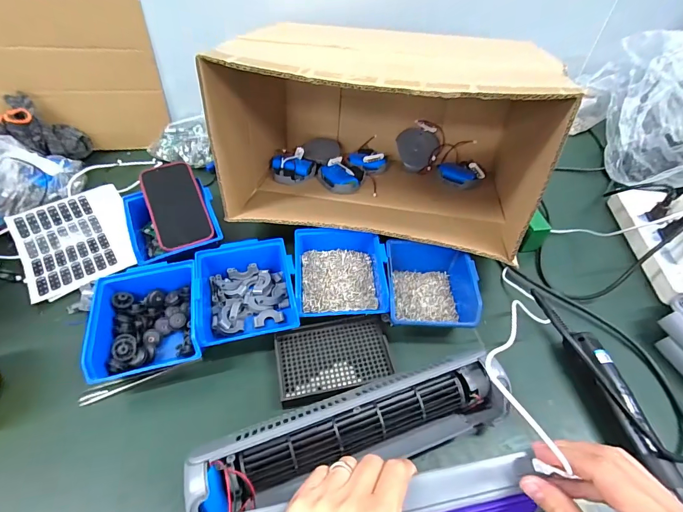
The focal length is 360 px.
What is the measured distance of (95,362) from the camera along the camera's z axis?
395 mm

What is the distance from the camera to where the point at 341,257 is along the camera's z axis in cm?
52.8

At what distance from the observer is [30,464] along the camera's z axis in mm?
376

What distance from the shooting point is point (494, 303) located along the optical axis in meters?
0.528

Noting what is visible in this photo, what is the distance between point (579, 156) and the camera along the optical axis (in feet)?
2.721

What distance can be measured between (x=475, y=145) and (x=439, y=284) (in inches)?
12.10

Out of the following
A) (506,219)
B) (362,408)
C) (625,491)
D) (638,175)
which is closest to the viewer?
(625,491)

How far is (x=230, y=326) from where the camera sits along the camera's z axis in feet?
1.508

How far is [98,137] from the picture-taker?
0.733m

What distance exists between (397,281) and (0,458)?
49.2 cm

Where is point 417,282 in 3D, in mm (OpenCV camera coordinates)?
(110, 39, 526)

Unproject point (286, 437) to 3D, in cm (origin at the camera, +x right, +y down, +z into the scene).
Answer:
(-5.0, 16.6, 33.3)

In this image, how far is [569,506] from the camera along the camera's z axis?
0.882ft

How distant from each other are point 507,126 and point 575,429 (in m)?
0.481

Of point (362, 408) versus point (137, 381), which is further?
point (137, 381)

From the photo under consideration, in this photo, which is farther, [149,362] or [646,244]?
[646,244]

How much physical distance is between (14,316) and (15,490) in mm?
225

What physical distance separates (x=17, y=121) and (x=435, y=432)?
2.593ft

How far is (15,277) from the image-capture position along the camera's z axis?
527 millimetres

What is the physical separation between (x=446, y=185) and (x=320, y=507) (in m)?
0.533

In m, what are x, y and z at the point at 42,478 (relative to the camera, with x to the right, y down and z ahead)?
(-0.301, 0.224, 0.367)

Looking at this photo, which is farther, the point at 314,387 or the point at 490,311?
the point at 490,311

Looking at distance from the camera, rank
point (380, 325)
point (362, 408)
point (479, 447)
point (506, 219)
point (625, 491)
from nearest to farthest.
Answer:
point (625, 491)
point (362, 408)
point (479, 447)
point (380, 325)
point (506, 219)
